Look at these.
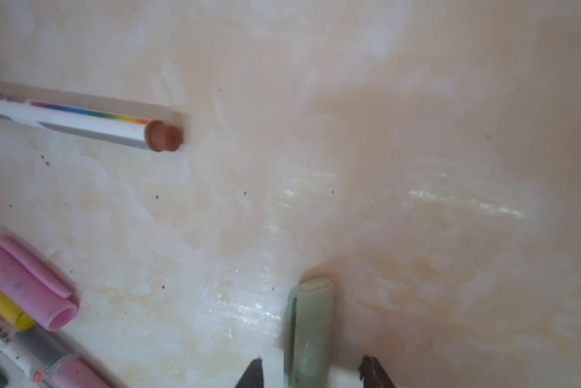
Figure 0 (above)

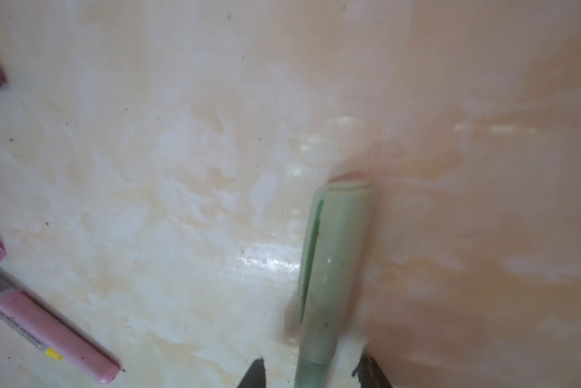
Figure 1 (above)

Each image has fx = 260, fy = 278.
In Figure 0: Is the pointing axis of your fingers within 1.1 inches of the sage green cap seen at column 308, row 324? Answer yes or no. Yes
